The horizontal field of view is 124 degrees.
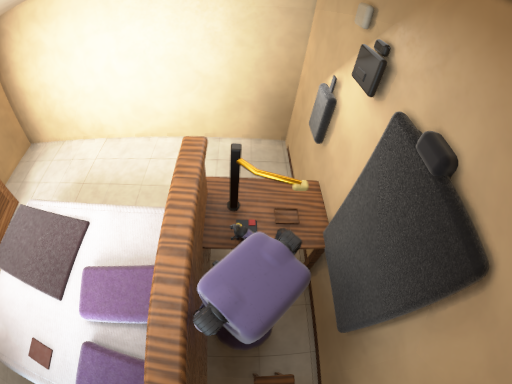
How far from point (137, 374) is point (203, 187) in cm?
141.0

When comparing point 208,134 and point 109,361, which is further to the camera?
point 208,134

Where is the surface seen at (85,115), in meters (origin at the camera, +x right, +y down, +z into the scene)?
(-2.784, -1.249, 3.029)

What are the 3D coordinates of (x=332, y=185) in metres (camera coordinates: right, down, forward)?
(0.631, -0.054, 1.883)

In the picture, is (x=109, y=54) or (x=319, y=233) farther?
(x=109, y=54)

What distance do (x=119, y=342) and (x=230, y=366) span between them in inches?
40.54

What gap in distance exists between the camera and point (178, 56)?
8.344 ft

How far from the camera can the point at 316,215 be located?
195.0cm

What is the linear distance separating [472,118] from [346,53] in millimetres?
1258

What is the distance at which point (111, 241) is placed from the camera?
176.0 cm

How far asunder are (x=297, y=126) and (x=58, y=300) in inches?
128.63

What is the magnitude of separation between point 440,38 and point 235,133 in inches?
125.30

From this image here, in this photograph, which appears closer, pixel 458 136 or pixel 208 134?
pixel 458 136

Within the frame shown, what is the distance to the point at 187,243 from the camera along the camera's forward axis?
3.514 ft

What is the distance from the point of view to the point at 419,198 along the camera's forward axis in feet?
2.605

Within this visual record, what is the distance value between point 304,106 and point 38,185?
419.7cm

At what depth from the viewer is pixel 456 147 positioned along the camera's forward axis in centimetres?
65.7

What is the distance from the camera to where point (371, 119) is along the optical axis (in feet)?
4.197

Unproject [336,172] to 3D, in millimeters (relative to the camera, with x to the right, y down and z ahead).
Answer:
(641, -155, 1809)

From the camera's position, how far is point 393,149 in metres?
0.972

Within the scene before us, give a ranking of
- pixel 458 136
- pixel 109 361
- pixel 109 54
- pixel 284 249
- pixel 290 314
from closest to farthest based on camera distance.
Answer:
pixel 458 136, pixel 284 249, pixel 109 361, pixel 290 314, pixel 109 54

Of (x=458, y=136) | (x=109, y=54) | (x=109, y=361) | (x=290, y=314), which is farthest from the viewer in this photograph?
(x=109, y=54)

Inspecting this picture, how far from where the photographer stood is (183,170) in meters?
1.347
